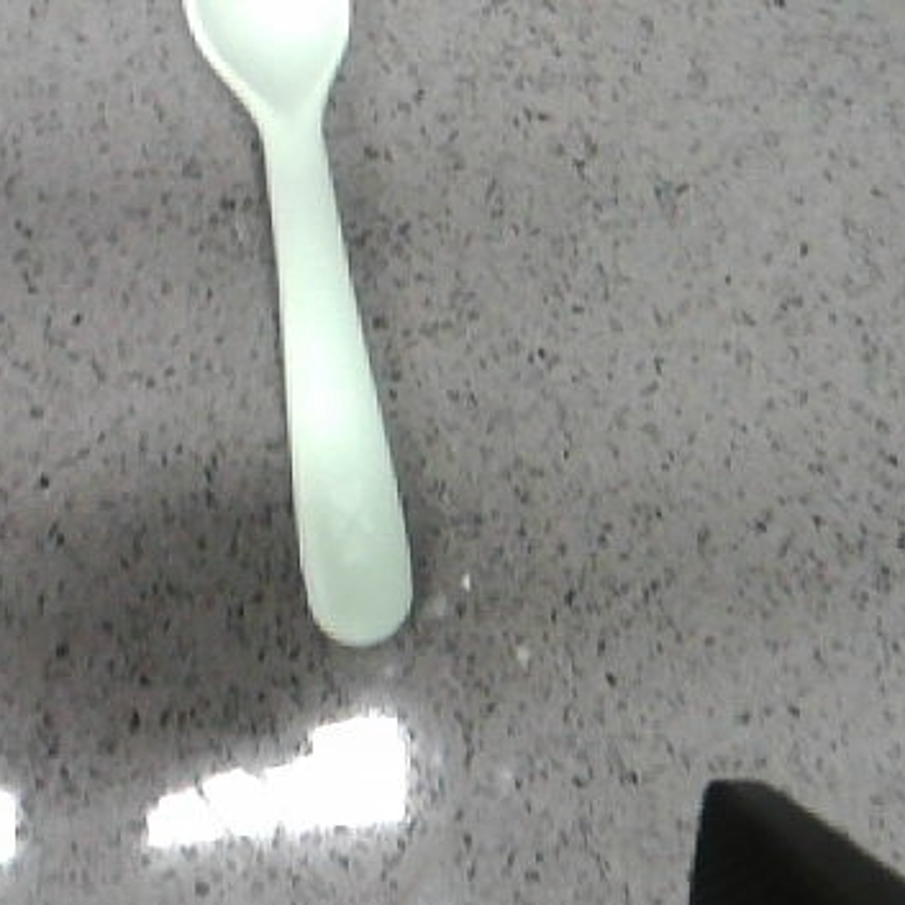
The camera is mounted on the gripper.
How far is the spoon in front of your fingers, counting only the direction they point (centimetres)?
16 cm
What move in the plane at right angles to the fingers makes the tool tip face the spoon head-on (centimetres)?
left by 1 cm, up by 7 cm
